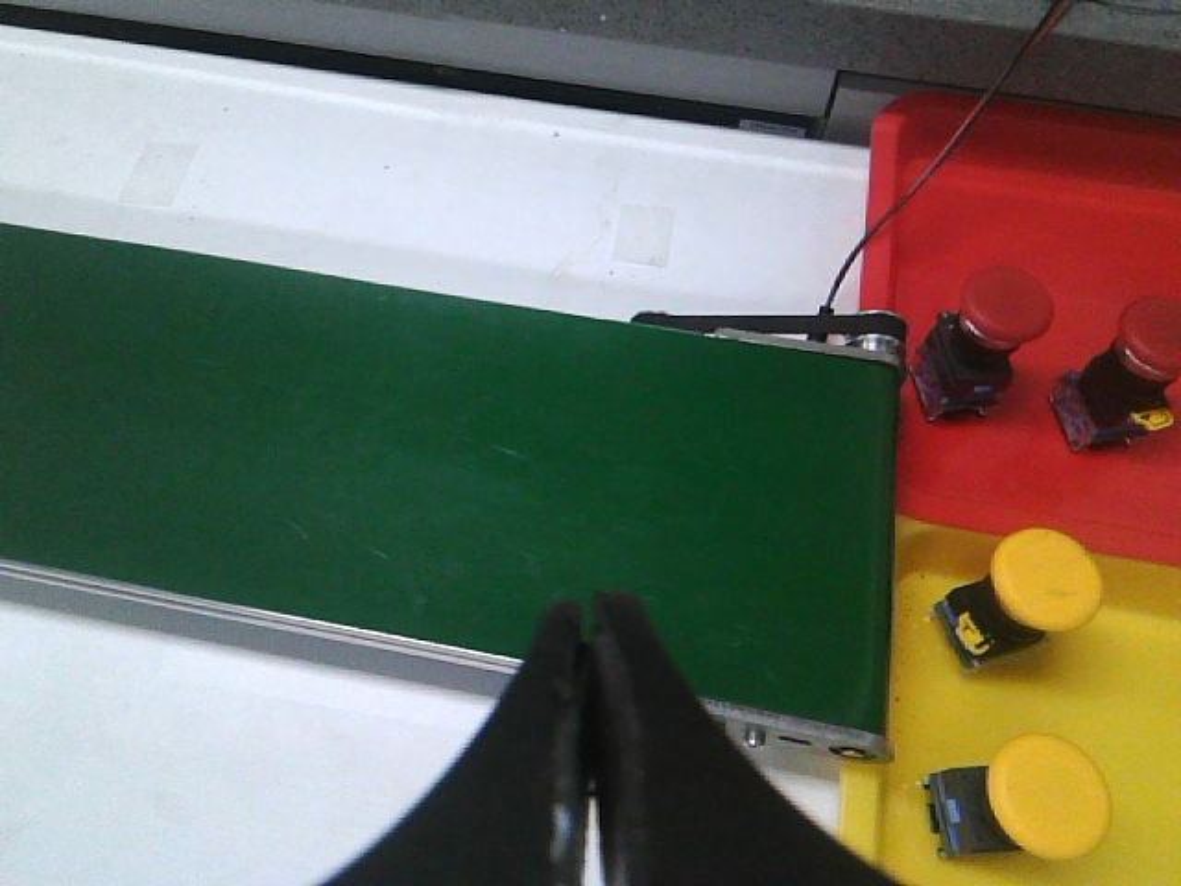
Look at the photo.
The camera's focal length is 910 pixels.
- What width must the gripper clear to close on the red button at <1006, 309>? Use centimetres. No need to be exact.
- 4 cm
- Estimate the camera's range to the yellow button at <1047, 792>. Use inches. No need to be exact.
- 11 in
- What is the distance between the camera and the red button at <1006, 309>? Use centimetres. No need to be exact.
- 38 cm
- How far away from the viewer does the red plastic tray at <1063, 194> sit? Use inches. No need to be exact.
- 20 in
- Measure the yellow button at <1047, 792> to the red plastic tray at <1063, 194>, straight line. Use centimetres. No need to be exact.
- 34 cm
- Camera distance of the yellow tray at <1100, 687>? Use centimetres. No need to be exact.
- 38 cm
